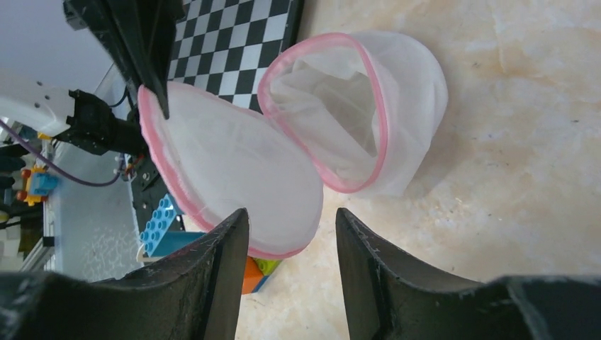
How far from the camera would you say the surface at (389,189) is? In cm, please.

Roughly 26.3 centimeters.

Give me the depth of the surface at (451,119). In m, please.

Roughly 0.276 meters.

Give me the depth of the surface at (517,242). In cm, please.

Roughly 23.4 centimeters.

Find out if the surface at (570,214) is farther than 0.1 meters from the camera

Yes.

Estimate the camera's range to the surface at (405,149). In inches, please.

Roughly 9.6 inches.

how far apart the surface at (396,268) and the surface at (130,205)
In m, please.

Roughly 0.624 meters.

